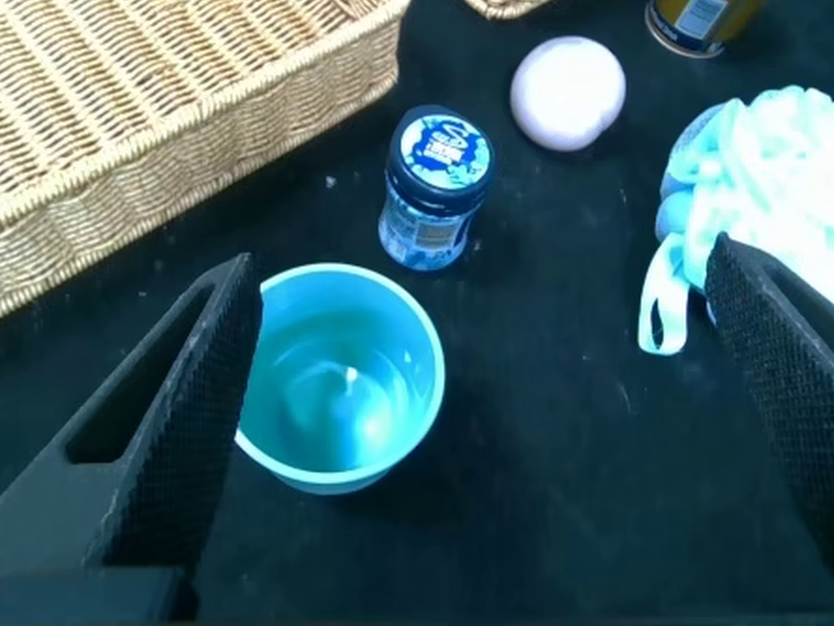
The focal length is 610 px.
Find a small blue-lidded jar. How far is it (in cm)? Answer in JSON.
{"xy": [439, 156], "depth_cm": 26.9}
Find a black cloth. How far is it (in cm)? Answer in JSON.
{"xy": [585, 497], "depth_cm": 29.5}
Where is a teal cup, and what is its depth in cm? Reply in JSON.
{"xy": [347, 370], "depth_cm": 29.6}
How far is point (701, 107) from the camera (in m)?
0.413
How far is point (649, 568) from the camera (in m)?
0.286
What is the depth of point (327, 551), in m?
0.269
